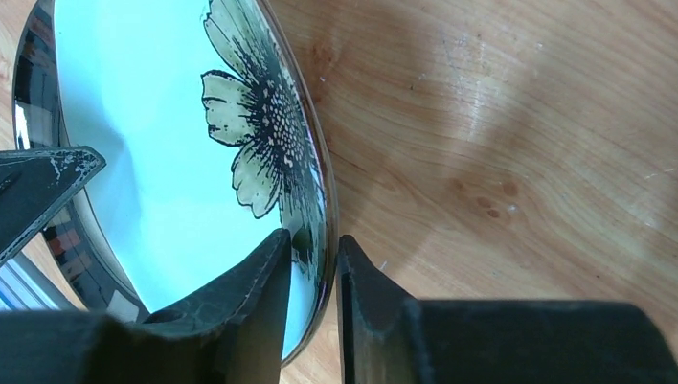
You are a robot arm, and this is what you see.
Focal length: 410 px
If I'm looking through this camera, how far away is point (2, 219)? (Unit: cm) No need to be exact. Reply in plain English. The camera sees point (2, 219) at a depth of 18 centimeters.
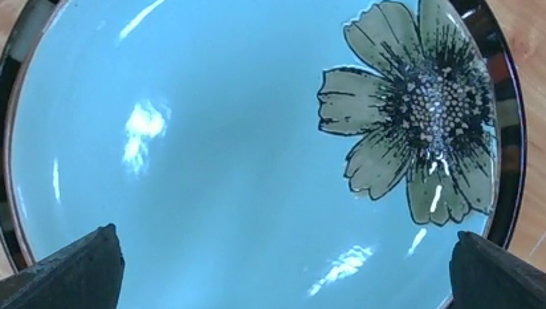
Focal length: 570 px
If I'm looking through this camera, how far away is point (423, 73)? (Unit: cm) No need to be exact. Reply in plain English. The camera sees point (423, 73) at a depth of 25 centimeters.
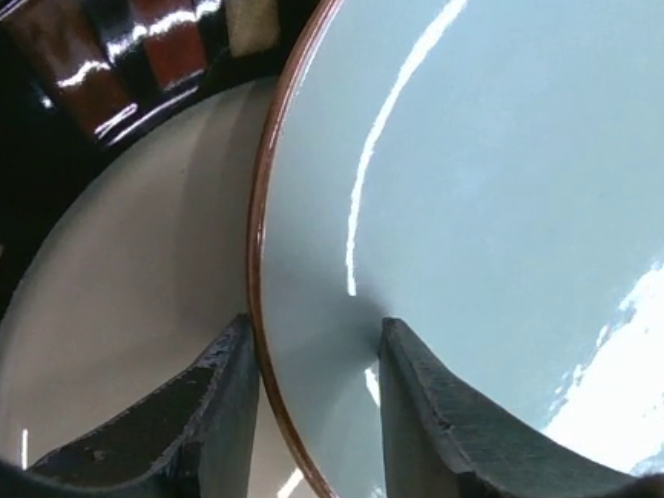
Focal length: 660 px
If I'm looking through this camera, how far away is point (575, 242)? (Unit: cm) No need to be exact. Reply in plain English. The camera sees point (575, 242) at a depth of 15 centimeters.
